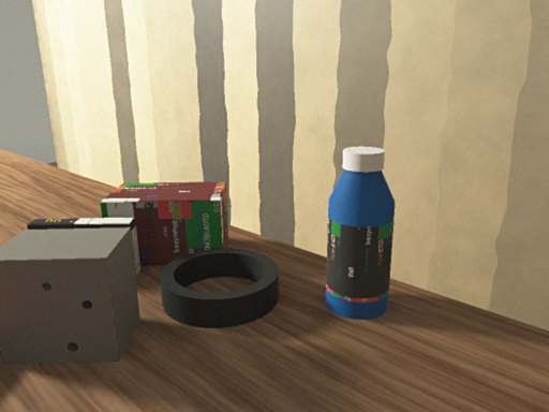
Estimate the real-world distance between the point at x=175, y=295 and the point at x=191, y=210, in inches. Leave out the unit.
4
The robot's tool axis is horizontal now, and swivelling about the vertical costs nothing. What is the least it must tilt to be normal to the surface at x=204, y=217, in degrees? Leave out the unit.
0
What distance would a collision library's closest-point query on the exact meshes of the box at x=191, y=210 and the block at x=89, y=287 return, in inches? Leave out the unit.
4
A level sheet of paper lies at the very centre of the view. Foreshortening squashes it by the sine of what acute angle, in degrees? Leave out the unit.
17
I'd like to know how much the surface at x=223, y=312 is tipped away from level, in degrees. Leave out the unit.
90
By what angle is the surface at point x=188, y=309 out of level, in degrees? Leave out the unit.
90
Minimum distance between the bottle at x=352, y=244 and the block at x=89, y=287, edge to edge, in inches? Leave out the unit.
6
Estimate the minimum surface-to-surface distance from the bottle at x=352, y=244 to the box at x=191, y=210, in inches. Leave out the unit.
5
